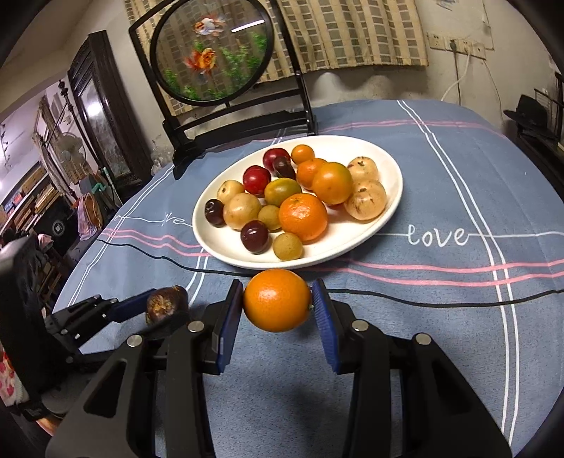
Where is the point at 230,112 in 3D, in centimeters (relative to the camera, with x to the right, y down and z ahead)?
(-11.1, -26.4, 42.7)

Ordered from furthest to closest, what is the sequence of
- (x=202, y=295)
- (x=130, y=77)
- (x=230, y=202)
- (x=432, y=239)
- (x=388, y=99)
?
1. (x=130, y=77)
2. (x=388, y=99)
3. (x=230, y=202)
4. (x=202, y=295)
5. (x=432, y=239)

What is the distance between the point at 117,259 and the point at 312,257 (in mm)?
343

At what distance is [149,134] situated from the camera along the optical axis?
1313mm

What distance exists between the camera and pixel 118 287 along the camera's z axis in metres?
0.252

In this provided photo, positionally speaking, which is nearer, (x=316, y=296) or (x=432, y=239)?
(x=316, y=296)

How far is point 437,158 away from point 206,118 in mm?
477

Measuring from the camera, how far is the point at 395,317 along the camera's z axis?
0.435 ft

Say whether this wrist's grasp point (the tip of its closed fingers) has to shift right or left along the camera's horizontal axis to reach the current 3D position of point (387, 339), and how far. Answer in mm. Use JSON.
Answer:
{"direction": "right", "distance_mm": 39}

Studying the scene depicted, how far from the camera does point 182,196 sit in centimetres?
38.6

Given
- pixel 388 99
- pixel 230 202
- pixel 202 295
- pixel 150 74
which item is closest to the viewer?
pixel 202 295

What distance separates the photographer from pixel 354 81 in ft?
2.614

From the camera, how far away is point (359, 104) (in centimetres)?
46.6

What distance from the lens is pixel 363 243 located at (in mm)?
195

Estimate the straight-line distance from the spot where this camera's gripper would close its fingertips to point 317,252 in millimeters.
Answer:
77

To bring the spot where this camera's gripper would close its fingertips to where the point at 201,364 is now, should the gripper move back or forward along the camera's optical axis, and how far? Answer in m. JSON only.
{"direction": "back", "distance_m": 0.067}

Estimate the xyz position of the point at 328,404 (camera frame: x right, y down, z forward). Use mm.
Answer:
(32, 115, 106)

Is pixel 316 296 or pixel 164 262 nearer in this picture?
pixel 316 296

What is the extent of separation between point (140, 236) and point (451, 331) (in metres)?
0.433

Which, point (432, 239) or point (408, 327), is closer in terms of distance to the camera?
point (408, 327)

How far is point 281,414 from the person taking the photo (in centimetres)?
10.9

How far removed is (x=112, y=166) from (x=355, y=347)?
200.4cm

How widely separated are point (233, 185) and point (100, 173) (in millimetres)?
1993

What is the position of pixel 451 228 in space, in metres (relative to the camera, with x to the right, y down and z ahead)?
(0.169, -0.002, 0.163)

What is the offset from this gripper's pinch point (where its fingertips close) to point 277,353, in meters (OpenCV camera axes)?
(-0.002, 0.058, 0.018)

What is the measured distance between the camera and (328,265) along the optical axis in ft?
0.614

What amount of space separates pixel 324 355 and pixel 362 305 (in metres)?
0.047
